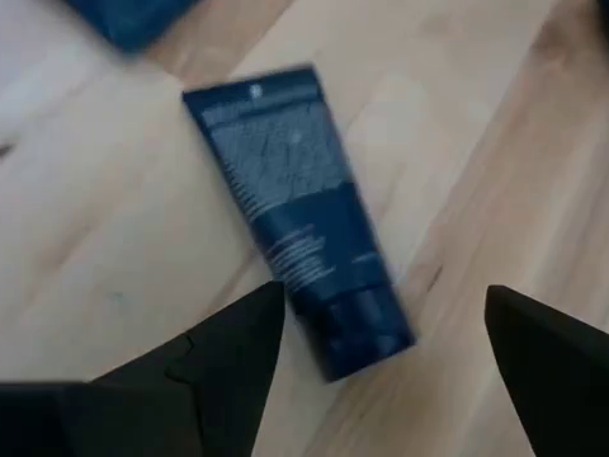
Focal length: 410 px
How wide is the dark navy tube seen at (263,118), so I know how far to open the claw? Roughly 1.3 inches
